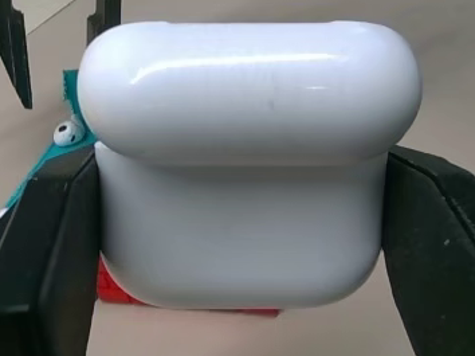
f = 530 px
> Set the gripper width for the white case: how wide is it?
47 mm
